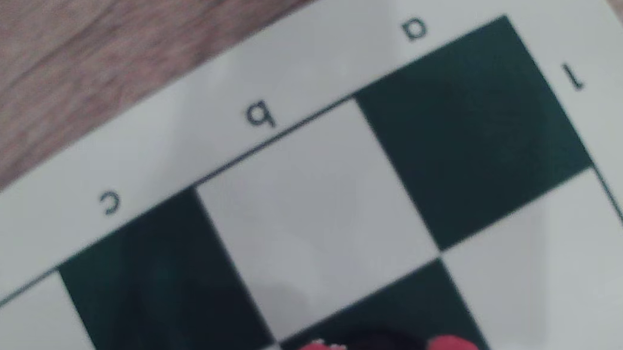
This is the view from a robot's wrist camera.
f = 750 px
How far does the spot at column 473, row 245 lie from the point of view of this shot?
Approx. 5.7 inches.

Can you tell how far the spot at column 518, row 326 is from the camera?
Approx. 5.6 inches.

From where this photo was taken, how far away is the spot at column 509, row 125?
Approx. 5.8 inches.

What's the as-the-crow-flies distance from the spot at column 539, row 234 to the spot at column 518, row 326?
Approx. 0.8 inches.

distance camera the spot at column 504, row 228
Approx. 5.7 inches.

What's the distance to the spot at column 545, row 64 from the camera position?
Approx. 5.8 inches.

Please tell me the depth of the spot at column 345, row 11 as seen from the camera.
Approx. 6.1 inches.

